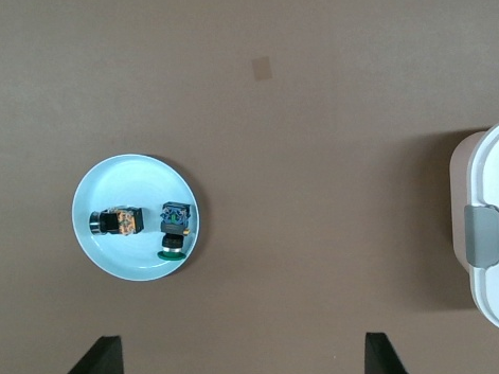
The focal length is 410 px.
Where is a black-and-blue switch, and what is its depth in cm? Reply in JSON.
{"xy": [176, 229], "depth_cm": 56.6}
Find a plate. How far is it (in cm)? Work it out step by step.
Pixel: (131, 183)
Edges: (89, 171), (183, 264)
Size in pixels = sqrt((183 - 89)^2 + (264 - 171)^2) = 132 px
Actual size ≈ 18.7 cm
Depth = focal length * actual size / size in pixels = 410 * 18.7 / 132 = 58.1 cm
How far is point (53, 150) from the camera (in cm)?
59.2
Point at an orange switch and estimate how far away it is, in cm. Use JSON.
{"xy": [117, 223], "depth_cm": 56.6}
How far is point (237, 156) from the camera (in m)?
0.577
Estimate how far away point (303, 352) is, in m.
0.617
